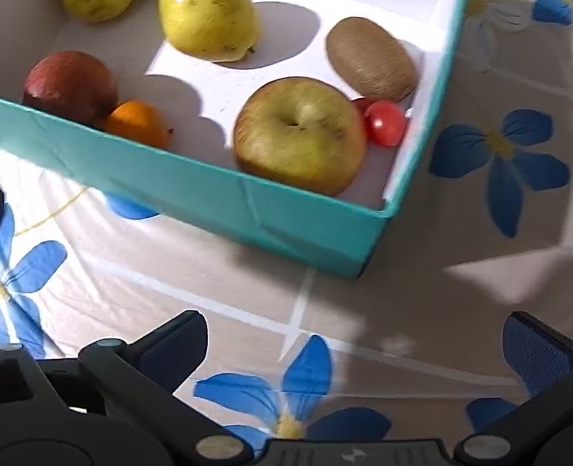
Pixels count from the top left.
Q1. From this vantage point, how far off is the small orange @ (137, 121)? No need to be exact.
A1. Around 10 in.

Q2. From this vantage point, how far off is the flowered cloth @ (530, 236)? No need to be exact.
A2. Around 10 in.

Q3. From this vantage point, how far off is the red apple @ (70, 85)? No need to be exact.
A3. Around 9 in.

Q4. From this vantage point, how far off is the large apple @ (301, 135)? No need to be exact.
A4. Around 9 in.

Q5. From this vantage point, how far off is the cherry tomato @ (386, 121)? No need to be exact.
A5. Around 9 in.

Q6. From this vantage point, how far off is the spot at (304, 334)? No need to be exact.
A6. Around 10 in.

